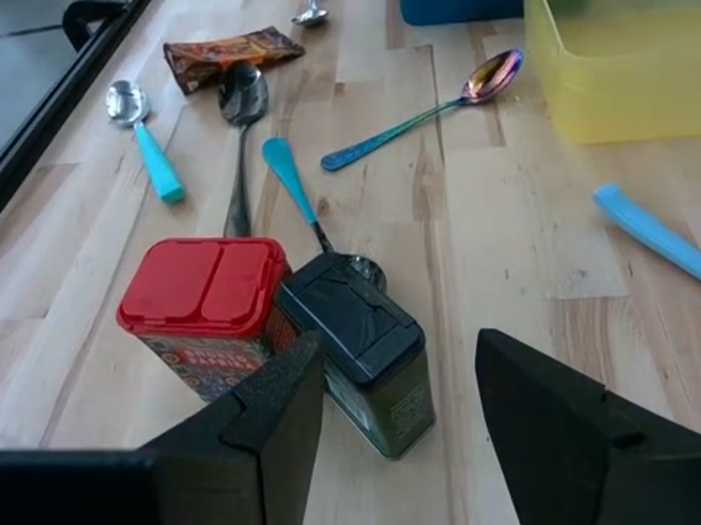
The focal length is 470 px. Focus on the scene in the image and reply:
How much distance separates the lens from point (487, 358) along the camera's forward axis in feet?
0.316

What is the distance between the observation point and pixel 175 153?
0.398 metres

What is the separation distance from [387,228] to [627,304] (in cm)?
14.0

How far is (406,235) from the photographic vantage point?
295 millimetres

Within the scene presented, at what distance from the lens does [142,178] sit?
38.3 centimetres

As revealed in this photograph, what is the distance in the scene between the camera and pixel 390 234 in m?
0.298

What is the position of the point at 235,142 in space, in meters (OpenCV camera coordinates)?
(-0.094, -0.099, 0.390)

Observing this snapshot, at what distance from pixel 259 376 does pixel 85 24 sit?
0.652 meters

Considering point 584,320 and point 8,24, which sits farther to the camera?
point 8,24

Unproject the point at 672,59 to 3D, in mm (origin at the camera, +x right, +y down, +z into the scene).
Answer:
(178, -112, 256)

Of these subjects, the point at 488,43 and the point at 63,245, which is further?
the point at 488,43

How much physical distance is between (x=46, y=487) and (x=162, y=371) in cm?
24.8

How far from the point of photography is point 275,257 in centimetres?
19.6

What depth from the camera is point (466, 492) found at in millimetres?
199

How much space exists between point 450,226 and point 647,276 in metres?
0.110

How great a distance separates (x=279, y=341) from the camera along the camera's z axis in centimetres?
19.5

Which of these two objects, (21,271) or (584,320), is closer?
(584,320)

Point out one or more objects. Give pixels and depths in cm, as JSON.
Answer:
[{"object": "dark-lidded tin", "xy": [361, 350], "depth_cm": 15.8}]
